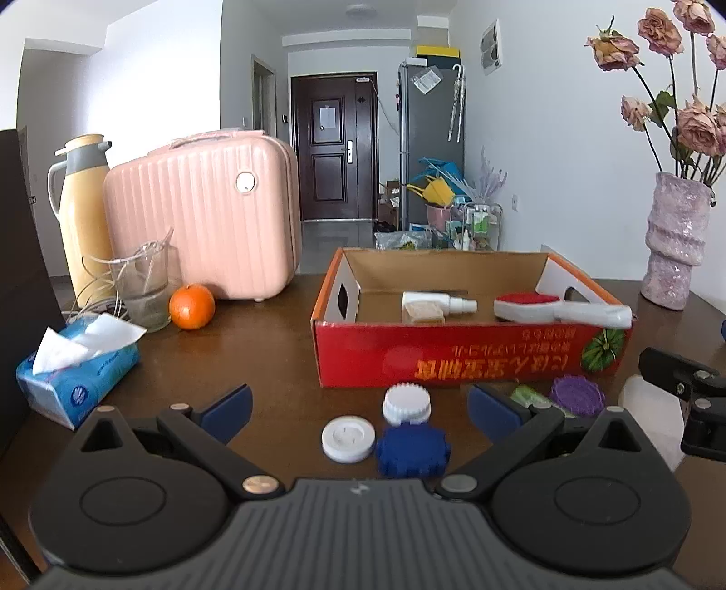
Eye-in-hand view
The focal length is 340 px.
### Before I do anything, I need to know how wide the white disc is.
approx. 4.0cm

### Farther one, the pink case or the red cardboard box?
the pink case

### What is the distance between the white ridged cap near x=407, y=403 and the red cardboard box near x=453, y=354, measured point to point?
approx. 5.9cm

